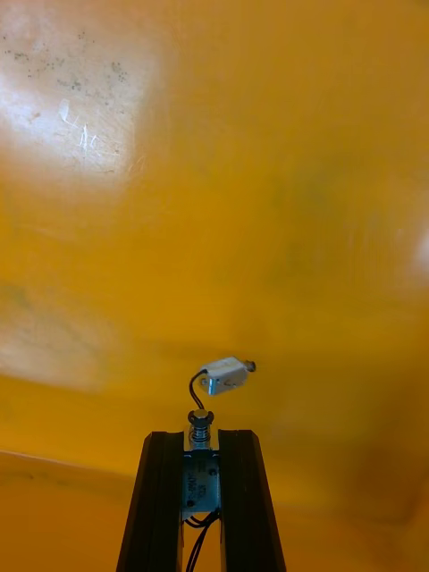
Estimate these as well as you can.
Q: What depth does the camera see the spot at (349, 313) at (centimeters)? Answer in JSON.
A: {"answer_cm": 17.8}
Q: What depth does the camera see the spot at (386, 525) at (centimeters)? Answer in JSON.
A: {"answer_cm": 21.8}
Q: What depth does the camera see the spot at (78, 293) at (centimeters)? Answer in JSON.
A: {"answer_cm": 17.3}
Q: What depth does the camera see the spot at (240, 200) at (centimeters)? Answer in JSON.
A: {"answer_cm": 16.2}
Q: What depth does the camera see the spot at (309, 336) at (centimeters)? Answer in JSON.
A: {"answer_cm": 18.2}
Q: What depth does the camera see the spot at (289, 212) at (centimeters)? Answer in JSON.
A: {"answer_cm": 16.3}
